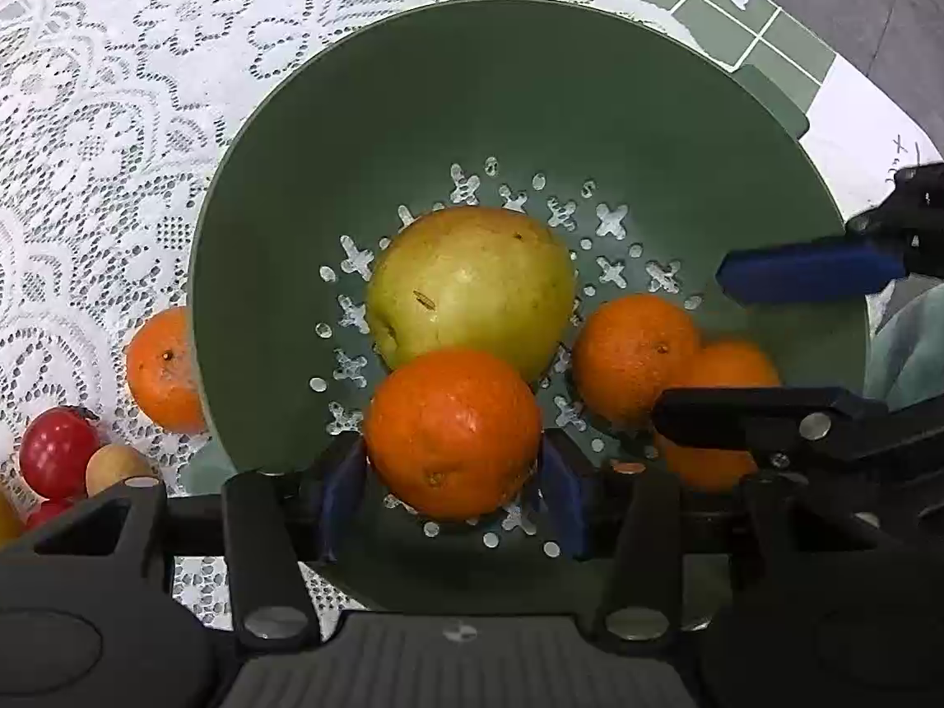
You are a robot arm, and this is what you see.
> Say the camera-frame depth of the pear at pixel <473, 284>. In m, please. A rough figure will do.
Roughly 0.18 meters.
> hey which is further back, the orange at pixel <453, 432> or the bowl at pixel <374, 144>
The bowl.
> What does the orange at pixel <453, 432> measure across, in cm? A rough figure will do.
Roughly 4 centimeters.
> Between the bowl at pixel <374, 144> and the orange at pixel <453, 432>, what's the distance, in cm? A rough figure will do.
Roughly 12 centimeters.
